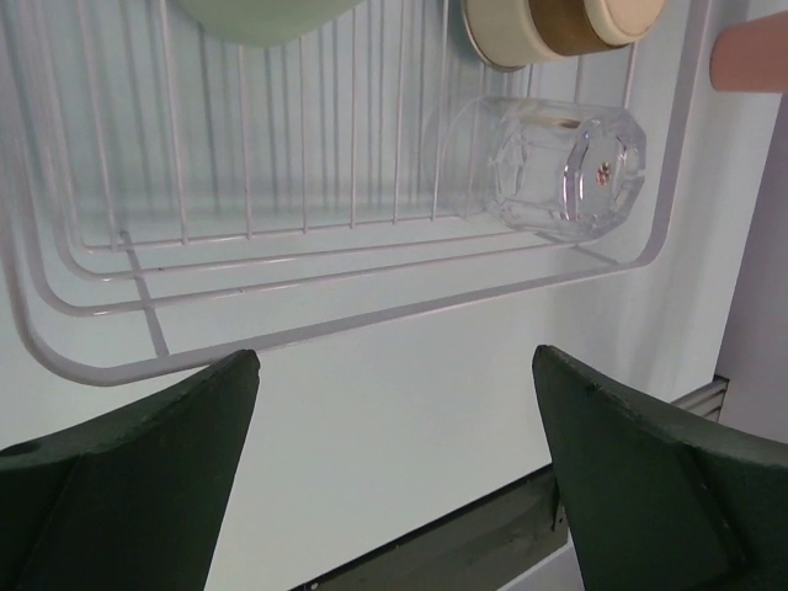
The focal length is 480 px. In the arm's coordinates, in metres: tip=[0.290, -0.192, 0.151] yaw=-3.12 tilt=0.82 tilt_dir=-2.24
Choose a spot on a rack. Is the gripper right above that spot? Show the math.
Rack: pixel (214, 197)
Going straight down, the gripper lands at: (347, 330)
Error right in the picture ≈ -0.013 m
Error up in the picture ≈ 0.041 m
Picture right, in the arm's axes = (cos(yaw), sin(yaw)) = (cos(-3.12), sin(-3.12)) = (-1.000, -0.022)
Picture up, in the arm's axes = (-sin(yaw), cos(yaw)) = (0.022, -1.000)
Move = error right × picture right + error up × picture up = -0.013 × (-1.000, -0.022) + 0.041 × (0.022, -1.000) = (0.014, -0.041) m
Target = tip + move = (0.290, -0.192) + (0.014, -0.041) = (0.304, -0.233) m
Distance to move = √(0.014² + (-0.041)²) = 0.043 m
Lined up (within 0.02 m)? 0.043 ≥ 0.02, so no
